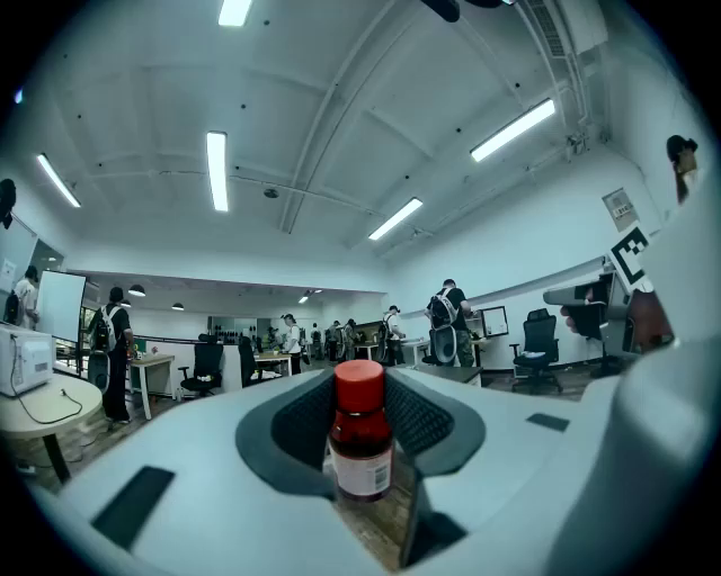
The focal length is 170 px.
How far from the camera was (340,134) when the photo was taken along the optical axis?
5.578 ft

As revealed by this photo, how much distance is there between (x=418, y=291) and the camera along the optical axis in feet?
13.113

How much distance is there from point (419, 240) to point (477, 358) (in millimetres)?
2894

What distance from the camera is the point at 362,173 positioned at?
2.428 metres

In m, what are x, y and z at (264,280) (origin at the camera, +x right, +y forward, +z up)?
(-1.858, 3.098, 0.140)

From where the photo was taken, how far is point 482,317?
230.8cm

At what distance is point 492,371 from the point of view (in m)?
2.449

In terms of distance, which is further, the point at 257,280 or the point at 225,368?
the point at 257,280

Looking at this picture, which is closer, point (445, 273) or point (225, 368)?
point (225, 368)

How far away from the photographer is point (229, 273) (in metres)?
2.758

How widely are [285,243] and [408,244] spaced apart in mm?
2957

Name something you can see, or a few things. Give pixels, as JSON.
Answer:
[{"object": "small red-capped bottle", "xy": [362, 433]}]

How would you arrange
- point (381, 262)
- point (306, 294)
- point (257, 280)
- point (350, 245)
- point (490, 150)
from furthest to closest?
1. point (306, 294)
2. point (381, 262)
3. point (350, 245)
4. point (257, 280)
5. point (490, 150)

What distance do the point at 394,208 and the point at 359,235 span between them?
3.528 ft

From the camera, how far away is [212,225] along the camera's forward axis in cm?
269.9

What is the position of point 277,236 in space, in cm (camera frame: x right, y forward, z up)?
(-176.9, 343.5, 111.8)

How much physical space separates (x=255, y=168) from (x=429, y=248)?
3799mm

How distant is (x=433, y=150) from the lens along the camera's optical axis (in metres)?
1.951
